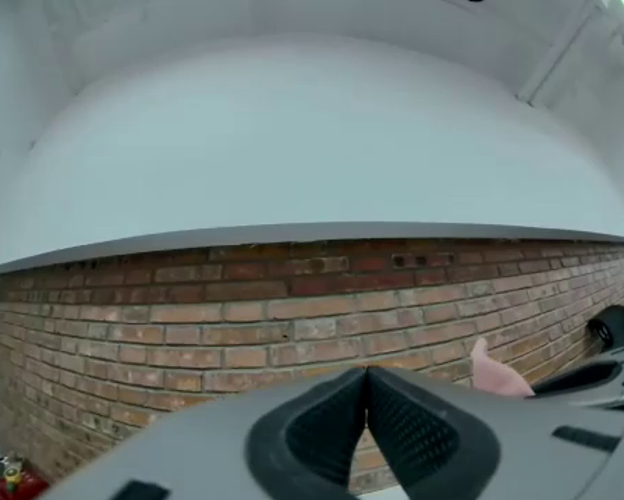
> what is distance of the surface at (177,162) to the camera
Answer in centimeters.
61.0 centimeters.
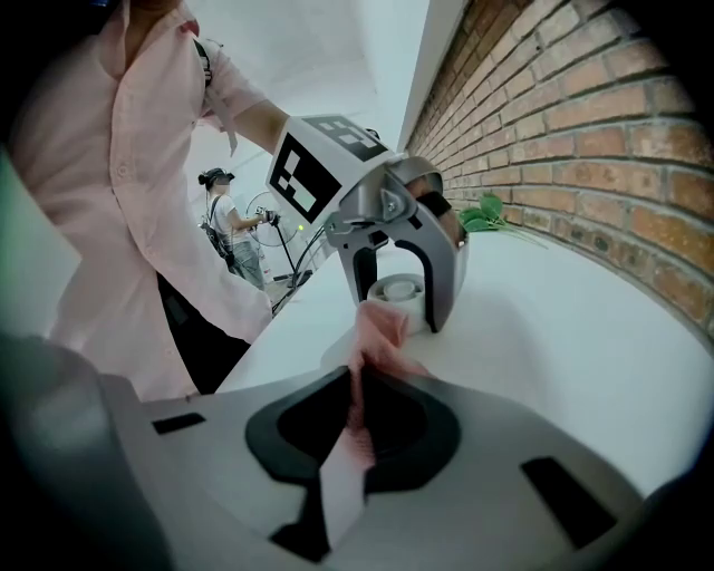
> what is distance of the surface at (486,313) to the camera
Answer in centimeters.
15.9 centimeters.
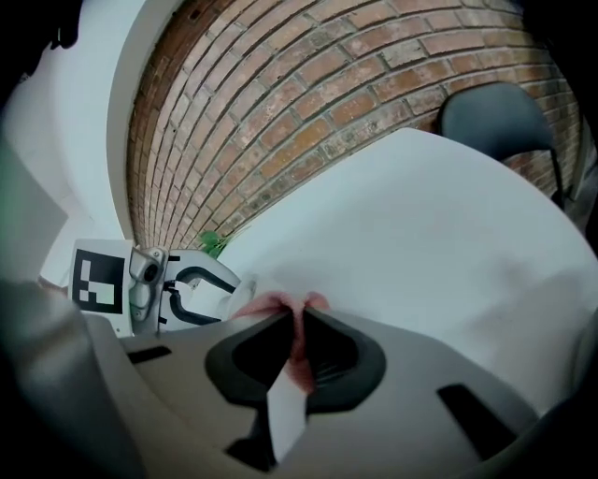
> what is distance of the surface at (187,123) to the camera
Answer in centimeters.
30.0 centimeters.
